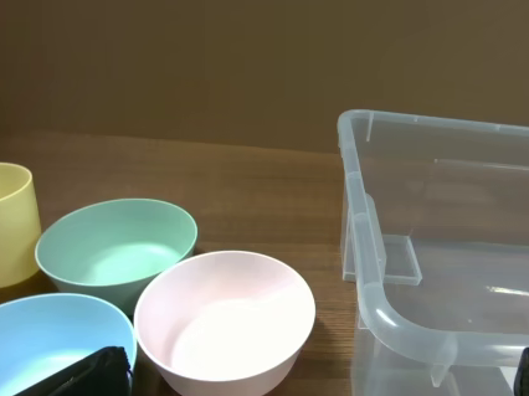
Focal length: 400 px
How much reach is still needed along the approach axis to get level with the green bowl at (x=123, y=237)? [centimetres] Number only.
26.0
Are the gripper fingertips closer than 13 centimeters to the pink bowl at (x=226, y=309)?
no
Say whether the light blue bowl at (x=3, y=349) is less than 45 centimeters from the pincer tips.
yes
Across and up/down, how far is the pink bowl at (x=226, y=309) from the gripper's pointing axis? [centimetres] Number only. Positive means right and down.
-7.8, 13.1
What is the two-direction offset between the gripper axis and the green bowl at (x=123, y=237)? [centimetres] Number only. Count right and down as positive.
-18.8, 10.4
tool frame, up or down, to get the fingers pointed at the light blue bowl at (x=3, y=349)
down
